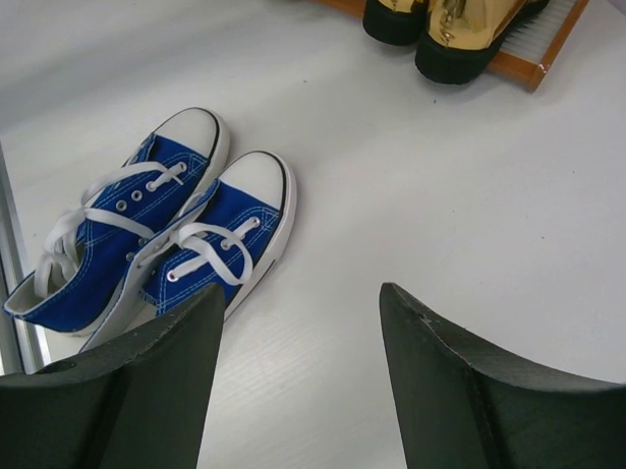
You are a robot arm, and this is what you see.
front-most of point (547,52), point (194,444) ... point (194,444)
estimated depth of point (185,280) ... 0.317 metres
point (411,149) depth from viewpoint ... 0.409 metres
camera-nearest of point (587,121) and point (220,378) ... point (220,378)
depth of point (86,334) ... 0.352 metres
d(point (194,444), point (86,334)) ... 0.296 metres
